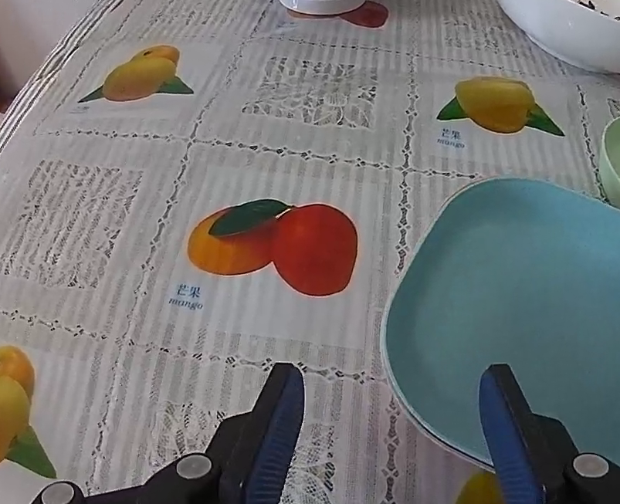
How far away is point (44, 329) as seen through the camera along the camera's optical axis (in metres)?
0.21

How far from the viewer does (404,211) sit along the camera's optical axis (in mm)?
242

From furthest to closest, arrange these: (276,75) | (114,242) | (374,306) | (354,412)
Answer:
(276,75), (114,242), (374,306), (354,412)

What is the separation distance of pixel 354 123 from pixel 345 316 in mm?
125

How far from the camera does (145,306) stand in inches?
8.49

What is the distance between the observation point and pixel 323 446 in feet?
0.59

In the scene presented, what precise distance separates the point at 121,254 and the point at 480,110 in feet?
0.74

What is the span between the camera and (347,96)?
11.42 inches

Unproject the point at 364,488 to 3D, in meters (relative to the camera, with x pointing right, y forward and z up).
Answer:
(0.019, 0.169, -0.093)

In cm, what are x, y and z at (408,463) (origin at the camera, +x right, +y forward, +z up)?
(3.7, 17.4, -8.5)

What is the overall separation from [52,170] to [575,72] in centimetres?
38.7

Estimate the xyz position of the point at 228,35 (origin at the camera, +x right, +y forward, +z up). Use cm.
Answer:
(-6.7, 33.5, 16.3)

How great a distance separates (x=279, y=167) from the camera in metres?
0.26

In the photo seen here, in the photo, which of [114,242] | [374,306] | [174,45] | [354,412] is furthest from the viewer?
[174,45]

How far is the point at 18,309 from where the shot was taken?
0.703ft

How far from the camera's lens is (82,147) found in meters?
0.27

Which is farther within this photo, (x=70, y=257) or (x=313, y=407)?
(x=70, y=257)

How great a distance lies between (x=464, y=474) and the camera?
16.9cm

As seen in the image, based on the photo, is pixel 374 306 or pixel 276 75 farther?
pixel 276 75

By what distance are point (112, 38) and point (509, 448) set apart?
1.299ft

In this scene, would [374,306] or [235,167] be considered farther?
[235,167]

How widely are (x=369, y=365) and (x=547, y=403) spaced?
7.9cm

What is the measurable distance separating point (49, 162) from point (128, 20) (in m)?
0.17
